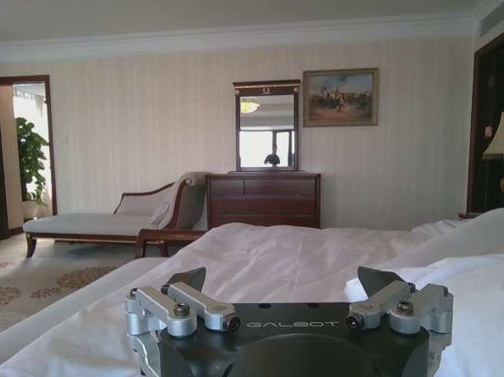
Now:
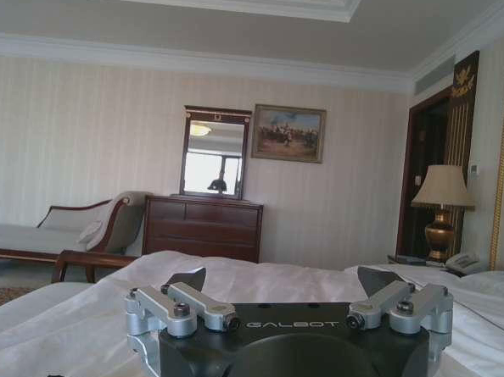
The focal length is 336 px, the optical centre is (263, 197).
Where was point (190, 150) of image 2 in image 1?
[242, 128]
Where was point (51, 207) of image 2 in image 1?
[123, 195]
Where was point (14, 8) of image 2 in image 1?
[71, 13]
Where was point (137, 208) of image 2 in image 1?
[199, 188]
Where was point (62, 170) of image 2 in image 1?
[128, 159]
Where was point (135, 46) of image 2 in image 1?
[180, 30]
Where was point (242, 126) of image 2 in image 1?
[291, 96]
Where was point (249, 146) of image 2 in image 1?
[300, 116]
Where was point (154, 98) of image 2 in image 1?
[203, 80]
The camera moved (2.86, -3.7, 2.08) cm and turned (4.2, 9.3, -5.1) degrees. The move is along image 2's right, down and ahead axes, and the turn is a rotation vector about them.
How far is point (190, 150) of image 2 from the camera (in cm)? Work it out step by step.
Same point in image 1: (242, 128)
Lens distortion: small
With the camera's turn undone = (242, 128) rotated by (-4.2, -9.3, 5.1) degrees = (192, 148)
Shift in x = 192 − 190 = 2 px, too small to triangulate
Depth by eye ≈ 359.8 cm
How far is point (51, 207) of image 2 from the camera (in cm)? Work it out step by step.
Same point in image 1: (123, 195)
Lens distortion: small
With the camera's turn undone = (123, 195) rotated by (-4.2, -9.3, 5.1) degrees = (53, 204)
Shift in y = 204 − 207 = -3 px, too small to triangulate
Depth by eye ≈ 351.9 cm
